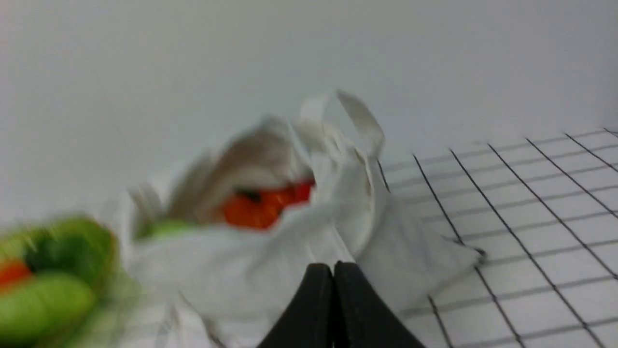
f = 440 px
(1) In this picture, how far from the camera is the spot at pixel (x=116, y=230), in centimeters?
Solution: 55.6
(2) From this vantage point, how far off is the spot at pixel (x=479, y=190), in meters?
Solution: 0.515
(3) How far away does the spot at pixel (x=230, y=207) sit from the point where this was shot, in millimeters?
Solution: 415
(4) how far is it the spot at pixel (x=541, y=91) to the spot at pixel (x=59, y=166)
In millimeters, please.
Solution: 648
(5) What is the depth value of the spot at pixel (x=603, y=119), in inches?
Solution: 23.6
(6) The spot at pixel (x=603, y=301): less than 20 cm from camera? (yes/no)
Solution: No.
